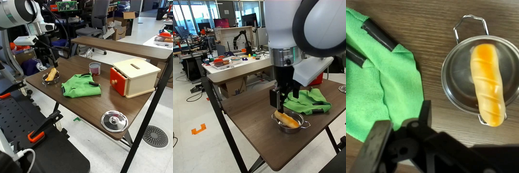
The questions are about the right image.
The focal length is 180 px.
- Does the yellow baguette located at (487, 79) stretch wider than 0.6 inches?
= Yes.
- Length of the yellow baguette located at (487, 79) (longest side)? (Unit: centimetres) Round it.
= 10
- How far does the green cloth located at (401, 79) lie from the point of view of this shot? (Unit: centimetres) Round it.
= 25
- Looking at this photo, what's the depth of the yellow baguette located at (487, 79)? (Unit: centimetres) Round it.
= 20
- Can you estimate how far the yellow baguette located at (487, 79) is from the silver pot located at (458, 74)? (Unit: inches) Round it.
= 2
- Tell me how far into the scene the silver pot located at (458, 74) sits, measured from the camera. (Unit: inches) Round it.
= 10
